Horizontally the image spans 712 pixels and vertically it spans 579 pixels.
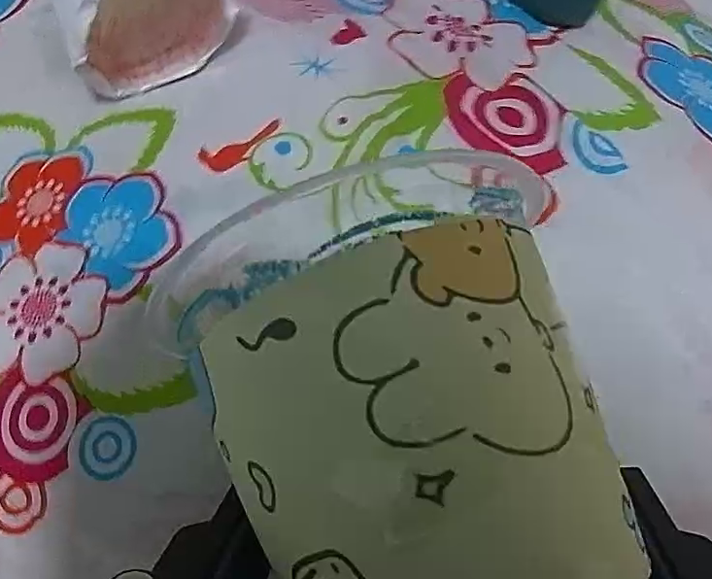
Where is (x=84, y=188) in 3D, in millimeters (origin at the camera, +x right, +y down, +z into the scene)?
(-86, -32, 174)

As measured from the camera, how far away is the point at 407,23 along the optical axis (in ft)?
0.781

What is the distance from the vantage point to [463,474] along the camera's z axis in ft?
0.221

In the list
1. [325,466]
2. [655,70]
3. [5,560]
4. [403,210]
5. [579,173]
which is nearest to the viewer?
[325,466]

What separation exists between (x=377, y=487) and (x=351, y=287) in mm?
25

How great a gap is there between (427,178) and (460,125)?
0.031 m

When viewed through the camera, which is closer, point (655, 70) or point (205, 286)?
point (205, 286)

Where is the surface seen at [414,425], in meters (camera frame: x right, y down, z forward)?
(0.007, 0.016, 0.069)

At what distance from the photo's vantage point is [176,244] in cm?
16.7

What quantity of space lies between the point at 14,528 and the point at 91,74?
0.455ft

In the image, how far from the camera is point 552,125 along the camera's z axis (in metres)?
0.215

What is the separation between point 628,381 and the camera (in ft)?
0.526

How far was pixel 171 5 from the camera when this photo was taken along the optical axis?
176mm

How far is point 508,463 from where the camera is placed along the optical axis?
68 millimetres

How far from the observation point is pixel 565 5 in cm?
24.7

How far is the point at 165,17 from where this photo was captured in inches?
7.07

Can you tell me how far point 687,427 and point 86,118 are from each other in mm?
221

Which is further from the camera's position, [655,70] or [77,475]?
[655,70]

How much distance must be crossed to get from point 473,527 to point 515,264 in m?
0.036

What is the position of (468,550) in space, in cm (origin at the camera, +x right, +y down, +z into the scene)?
(1.3, 3.1, 6.5)

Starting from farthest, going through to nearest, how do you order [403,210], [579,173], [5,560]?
[579,173] → [403,210] → [5,560]

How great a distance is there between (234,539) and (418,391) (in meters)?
0.041

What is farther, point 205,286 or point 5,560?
point 205,286
